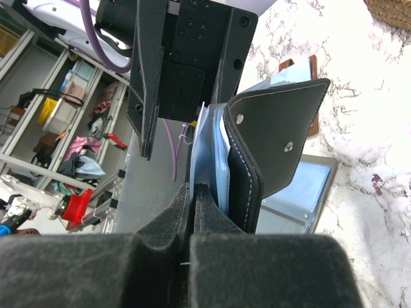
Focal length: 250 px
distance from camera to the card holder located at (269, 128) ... 165 millimeters
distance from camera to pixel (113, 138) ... 1009 millimeters
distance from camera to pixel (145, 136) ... 163 millimeters
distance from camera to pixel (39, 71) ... 2316 millimeters
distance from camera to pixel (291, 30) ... 505 millimeters
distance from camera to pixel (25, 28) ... 2217 millimeters
